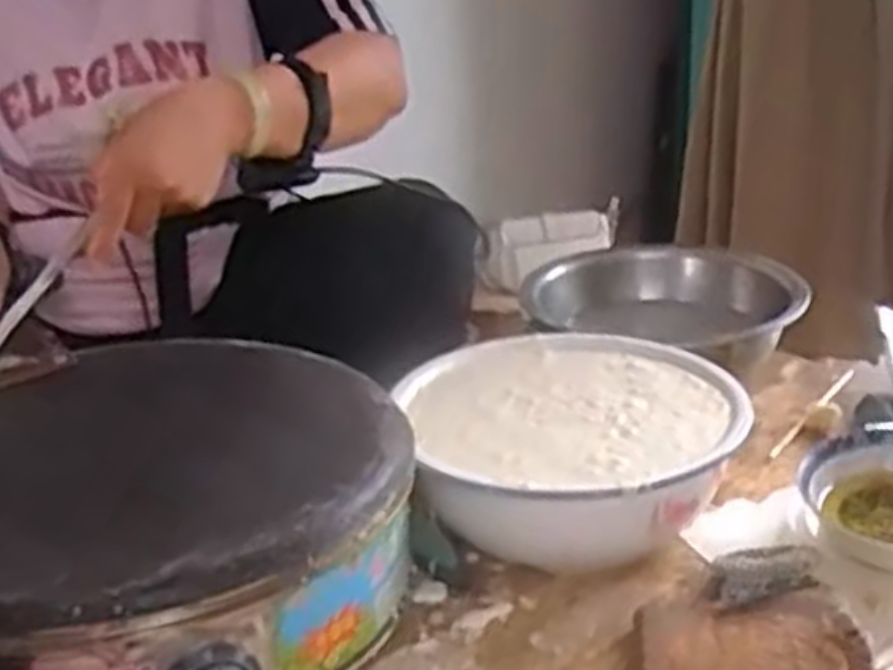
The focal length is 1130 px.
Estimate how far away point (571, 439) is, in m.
0.875
